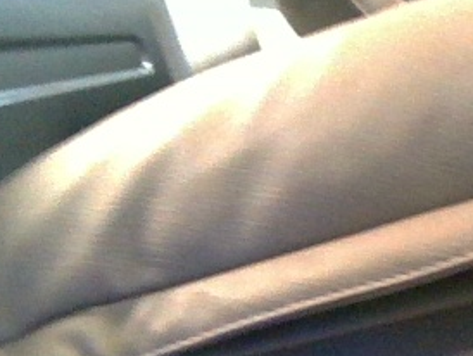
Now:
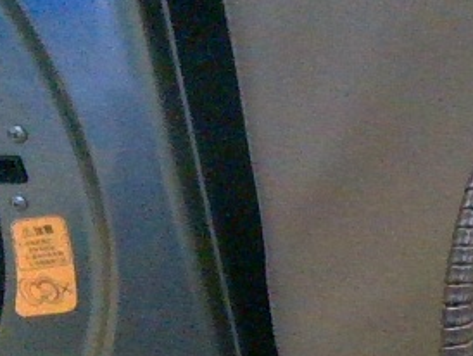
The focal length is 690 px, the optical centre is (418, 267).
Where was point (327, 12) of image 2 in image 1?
out of view
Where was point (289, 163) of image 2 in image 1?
out of view
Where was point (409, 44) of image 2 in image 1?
out of view
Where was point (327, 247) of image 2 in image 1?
out of view
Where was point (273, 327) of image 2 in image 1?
out of view
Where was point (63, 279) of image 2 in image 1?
out of view
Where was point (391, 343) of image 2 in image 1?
out of view
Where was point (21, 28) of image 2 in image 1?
out of view
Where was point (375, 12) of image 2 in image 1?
out of view
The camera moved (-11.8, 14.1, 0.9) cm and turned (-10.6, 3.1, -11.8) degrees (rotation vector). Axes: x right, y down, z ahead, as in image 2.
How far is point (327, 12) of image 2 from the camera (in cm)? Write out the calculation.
Match in image 1: out of view, so can't triangulate
Depth by eye ~ 31.8 cm
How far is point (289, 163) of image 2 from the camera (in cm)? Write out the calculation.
Match in image 1: out of view, so can't triangulate
Depth by eye ~ 35.7 cm
